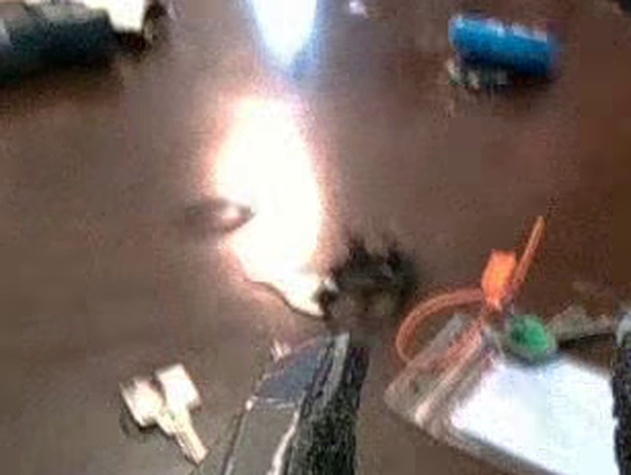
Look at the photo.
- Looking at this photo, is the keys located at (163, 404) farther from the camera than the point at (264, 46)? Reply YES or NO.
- NO
